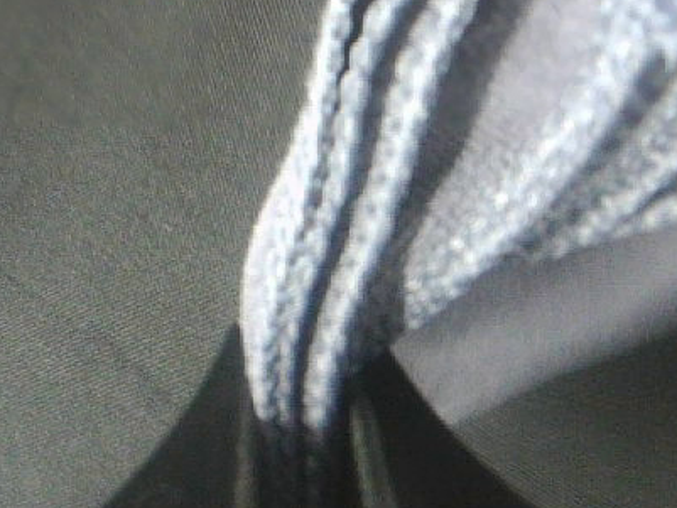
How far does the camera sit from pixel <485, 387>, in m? 0.270 metres
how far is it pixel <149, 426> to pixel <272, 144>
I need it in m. 0.123 metres
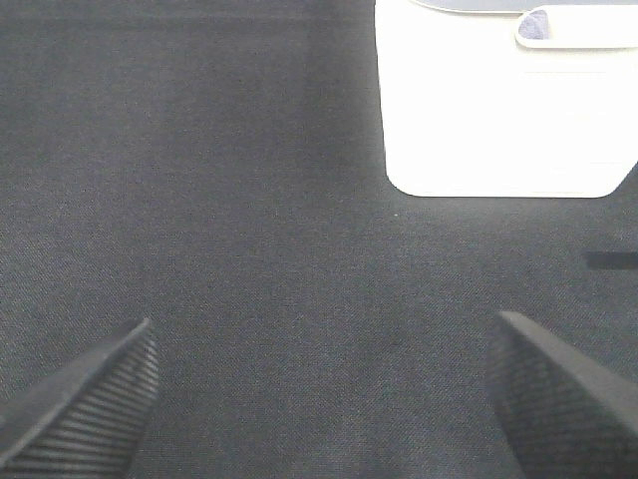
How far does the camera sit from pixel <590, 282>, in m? 0.417 metres
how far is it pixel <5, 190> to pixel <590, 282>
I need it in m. 0.539 metres
